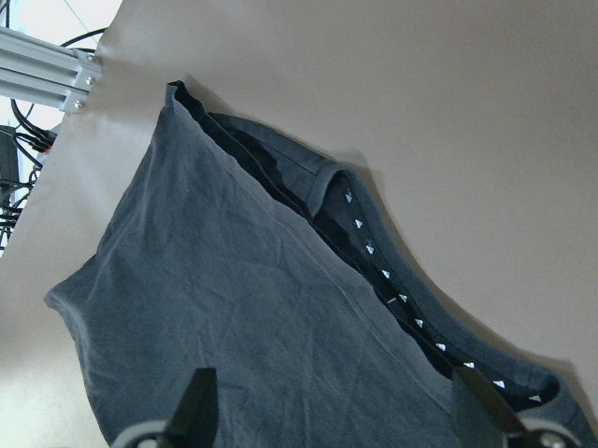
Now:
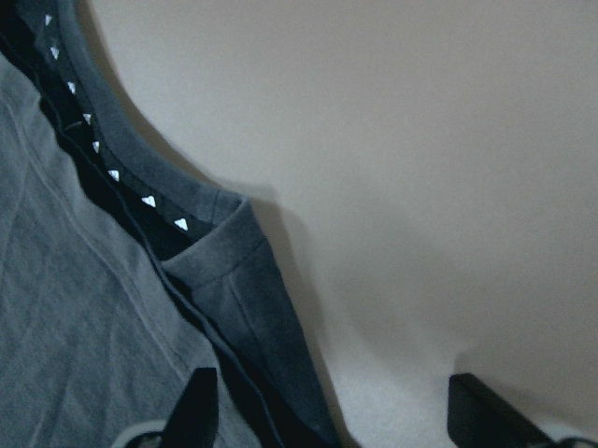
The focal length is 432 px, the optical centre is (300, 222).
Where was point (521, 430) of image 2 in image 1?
on the gripper
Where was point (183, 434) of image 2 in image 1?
on the gripper
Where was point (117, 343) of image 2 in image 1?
out of view
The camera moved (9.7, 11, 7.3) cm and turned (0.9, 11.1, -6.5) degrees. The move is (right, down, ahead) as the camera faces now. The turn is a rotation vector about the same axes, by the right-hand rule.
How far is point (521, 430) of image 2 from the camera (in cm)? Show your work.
Same point in image 1: it moves with the camera, so can't triangulate
Depth by eye ≈ 9.9 cm
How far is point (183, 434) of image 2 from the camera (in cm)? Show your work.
Same point in image 1: it moves with the camera, so can't triangulate
Depth by eye ≈ 10.3 cm
